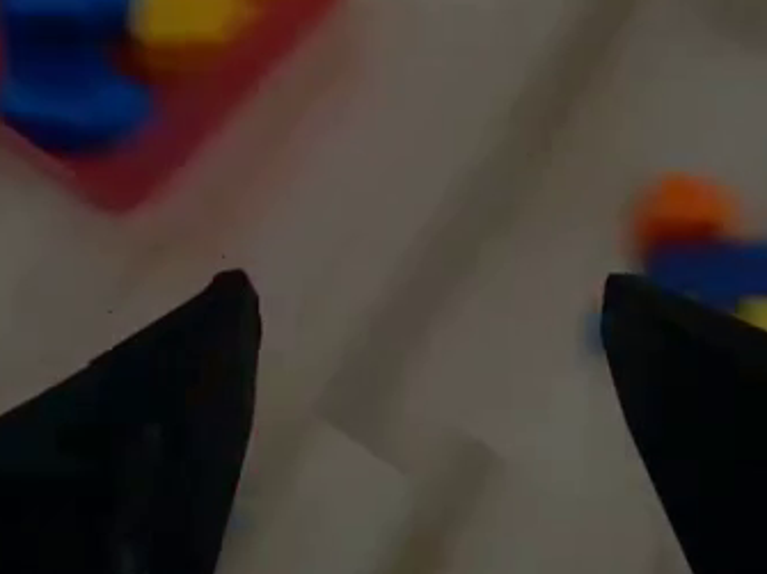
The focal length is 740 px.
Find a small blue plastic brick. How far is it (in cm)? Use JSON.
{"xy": [726, 270], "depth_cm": 30.5}
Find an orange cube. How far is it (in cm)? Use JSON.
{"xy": [685, 206], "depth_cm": 29.7}
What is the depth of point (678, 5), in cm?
38.3
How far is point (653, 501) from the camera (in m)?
0.278
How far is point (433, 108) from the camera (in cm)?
34.3
